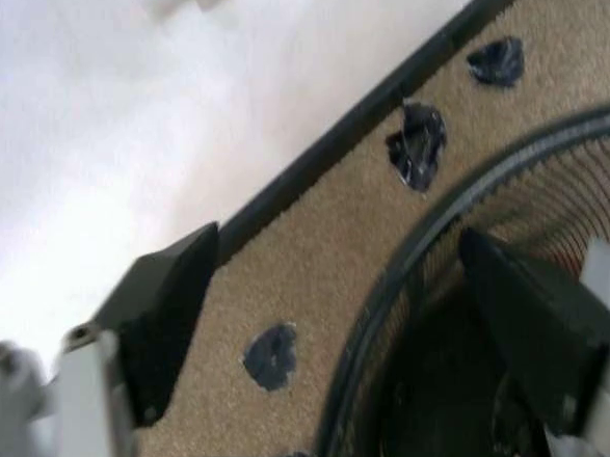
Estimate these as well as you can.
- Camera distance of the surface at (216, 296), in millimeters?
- 400 mm
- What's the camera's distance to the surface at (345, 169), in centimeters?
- 39.6 cm
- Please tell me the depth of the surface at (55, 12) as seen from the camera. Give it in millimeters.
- 147 mm
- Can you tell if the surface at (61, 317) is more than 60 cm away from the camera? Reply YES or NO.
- NO
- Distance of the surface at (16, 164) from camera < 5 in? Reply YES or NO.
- NO
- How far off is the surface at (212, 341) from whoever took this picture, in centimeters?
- 39.1 cm
